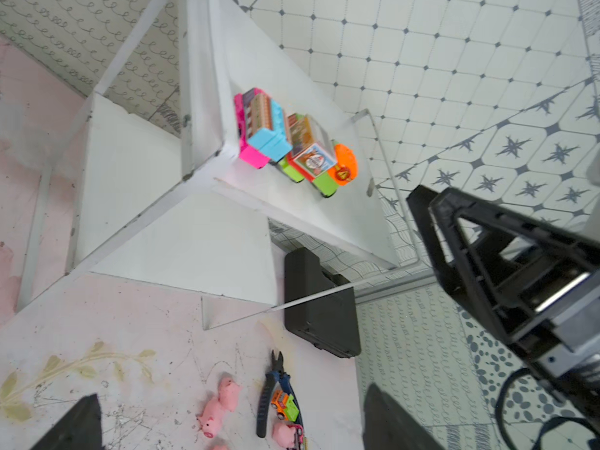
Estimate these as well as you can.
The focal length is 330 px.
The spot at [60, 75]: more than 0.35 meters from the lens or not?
Yes.

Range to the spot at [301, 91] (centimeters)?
It's about 35.1 centimeters away.

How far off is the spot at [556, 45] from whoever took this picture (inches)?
I'd estimate 21.4 inches.

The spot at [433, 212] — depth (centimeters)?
Looks like 21.5 centimeters.

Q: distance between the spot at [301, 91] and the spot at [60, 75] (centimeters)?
I'd say 44.0 centimeters.

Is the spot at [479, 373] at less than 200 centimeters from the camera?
Yes.

